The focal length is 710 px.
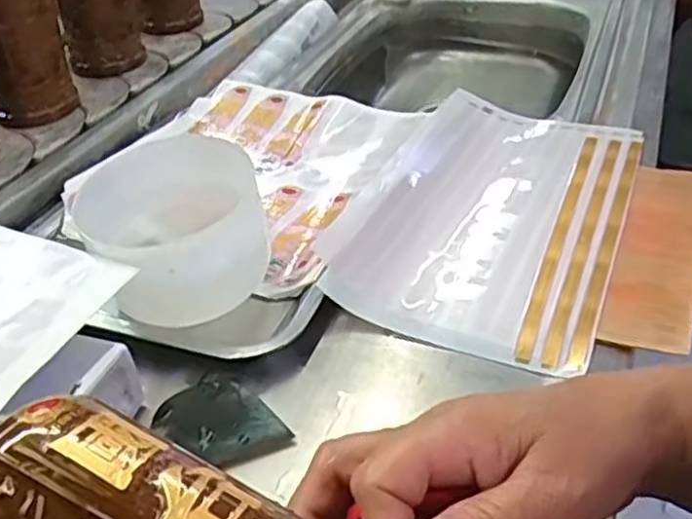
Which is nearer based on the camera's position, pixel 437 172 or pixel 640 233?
pixel 640 233

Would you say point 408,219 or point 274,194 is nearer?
point 408,219

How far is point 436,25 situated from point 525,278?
71.3cm

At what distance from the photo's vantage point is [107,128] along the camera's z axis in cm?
69.0

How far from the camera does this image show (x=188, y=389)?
42.0 centimetres

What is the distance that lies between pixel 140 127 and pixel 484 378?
44.6 cm

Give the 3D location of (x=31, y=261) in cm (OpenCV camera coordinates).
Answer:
(-19.7, 0.1, 43.1)

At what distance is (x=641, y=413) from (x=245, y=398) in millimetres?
221

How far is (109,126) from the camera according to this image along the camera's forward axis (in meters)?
0.694

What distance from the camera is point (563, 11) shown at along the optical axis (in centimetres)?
102.5

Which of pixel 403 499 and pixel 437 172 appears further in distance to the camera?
pixel 437 172

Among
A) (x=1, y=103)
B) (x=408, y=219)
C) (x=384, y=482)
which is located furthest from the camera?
(x=1, y=103)

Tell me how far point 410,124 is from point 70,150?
1.059 feet

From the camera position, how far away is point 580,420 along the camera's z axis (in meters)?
0.264

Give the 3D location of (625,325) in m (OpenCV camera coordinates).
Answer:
(0.168, 0.040, 0.447)

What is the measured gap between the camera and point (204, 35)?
0.927m

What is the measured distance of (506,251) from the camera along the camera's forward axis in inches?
20.51

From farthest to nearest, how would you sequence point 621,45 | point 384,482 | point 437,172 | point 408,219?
point 621,45, point 437,172, point 408,219, point 384,482

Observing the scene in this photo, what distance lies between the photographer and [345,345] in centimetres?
46.1

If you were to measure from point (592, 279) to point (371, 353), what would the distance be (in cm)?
16.0

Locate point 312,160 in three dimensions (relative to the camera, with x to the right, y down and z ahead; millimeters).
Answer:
(-31, -93, 657)

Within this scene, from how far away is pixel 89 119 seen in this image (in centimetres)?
70.7

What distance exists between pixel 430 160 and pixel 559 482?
1.327ft
